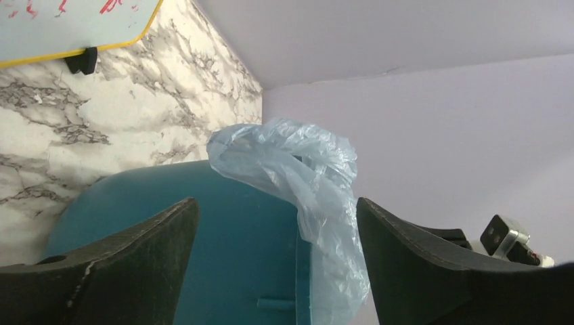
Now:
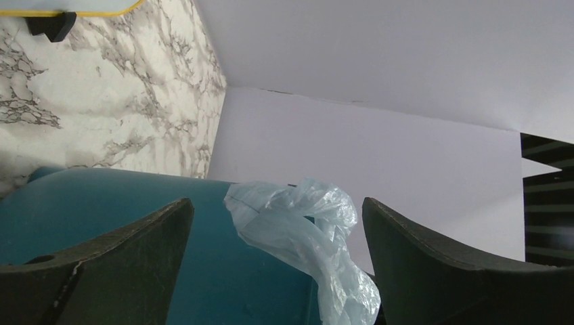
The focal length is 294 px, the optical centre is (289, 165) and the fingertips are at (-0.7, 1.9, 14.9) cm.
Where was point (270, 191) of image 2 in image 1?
[239, 128]
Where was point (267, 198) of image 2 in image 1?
[234, 133]
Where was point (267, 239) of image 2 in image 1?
[241, 170]
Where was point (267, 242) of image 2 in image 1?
[242, 173]
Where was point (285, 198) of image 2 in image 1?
[255, 134]
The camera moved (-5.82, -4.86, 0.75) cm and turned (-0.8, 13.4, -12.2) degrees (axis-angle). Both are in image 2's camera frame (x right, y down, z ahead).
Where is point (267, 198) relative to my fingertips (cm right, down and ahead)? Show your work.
Same point in image 1: (234, 133)
Lens distortion: small
Corrected for the turn = (234, 133) rotated by (0.8, -13.4, 12.2) degrees = (168, 107)
Disparity in x = 168 - 267 = -99 px
Pixels from centre = 168 - 289 = -121 px
Depth = (focal length * move right - pixels from centre * move ahead) / disparity = (294 * (-5.82) - (-121) * 0.75) / (-99) = (-1711.08 - (-90.75)) / (-99) = -1620.33 / (-99) = 16.4 cm
Right of the camera = (x - centre x) * depth / focal length = (267 - 289) * 16.4 / 294 = -1.2 cm
Down from the camera = (y - centre y) * depth / focal length = (198 - 165) * 16.4 / 294 = 1.8 cm
Offset = (right, down, depth) - fingertips = (-1.2, 1.8, 16.4) - (-0.7, 1.9, 14.9) = (-0.5, -0.1, 1.5) cm
Between the fingers? maybe
